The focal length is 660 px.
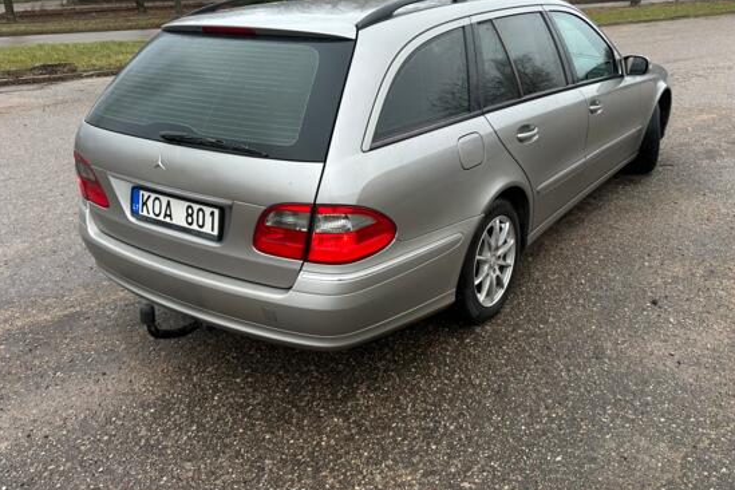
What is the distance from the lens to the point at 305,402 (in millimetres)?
2939

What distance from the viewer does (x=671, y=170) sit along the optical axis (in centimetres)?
585

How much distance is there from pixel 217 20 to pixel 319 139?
103 cm

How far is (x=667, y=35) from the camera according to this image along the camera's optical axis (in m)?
16.7

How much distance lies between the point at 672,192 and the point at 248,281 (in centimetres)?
404

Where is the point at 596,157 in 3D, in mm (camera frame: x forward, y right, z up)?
(4414, 1551, 594)

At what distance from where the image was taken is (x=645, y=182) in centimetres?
561

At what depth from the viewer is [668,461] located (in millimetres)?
2482

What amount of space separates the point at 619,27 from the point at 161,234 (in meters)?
20.0

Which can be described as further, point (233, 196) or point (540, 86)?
point (540, 86)

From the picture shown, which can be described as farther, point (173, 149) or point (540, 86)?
point (540, 86)

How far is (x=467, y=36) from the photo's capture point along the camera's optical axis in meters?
3.25

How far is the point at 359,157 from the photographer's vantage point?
2.53 m

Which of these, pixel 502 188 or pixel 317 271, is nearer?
pixel 317 271

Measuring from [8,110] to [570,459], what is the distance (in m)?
9.49

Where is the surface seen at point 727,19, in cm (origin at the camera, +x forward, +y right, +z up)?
(2096, 1169, 732)

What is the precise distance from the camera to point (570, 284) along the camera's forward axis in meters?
3.90

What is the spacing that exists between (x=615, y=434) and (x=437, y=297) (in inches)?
36.7

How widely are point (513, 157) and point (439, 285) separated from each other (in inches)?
33.8

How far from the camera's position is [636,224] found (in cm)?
474

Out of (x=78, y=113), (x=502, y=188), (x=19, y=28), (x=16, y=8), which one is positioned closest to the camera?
(x=502, y=188)

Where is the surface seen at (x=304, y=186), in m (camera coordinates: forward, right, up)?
(2.47, -0.23, 0.22)

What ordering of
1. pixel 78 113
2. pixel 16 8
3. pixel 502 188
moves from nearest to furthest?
pixel 502 188 < pixel 78 113 < pixel 16 8
